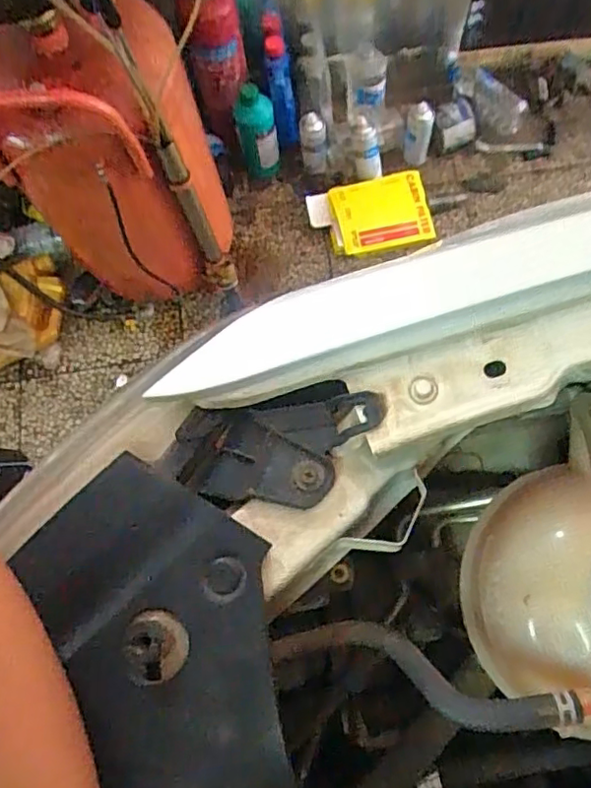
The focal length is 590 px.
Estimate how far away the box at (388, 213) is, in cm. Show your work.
Edge pixels: (331, 226), (429, 206)
Actual size ≈ 26.2 cm
Size in pixels = √((429 - 331)² + (226 - 206)²) = 100 px
Depth = focal length × actual size / size in pixels = 590 × 26.2 / 100 = 154.6 cm
